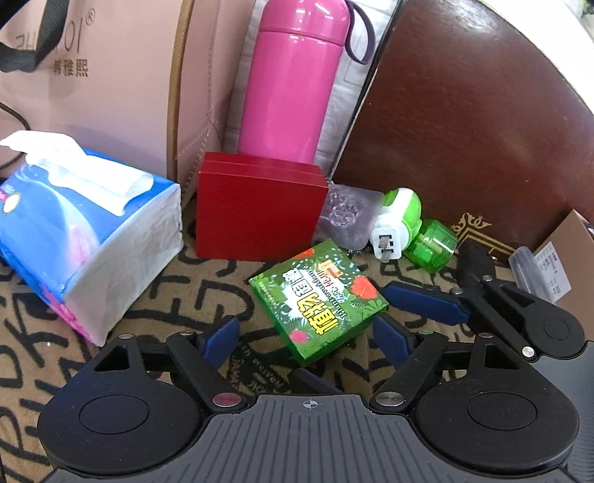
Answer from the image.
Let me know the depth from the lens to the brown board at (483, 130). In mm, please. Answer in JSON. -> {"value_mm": 210}
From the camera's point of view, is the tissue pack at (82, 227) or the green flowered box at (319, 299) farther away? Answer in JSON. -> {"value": "green flowered box"}
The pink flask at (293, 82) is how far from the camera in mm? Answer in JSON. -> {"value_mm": 161}
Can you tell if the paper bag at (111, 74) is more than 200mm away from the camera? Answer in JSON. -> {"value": false}
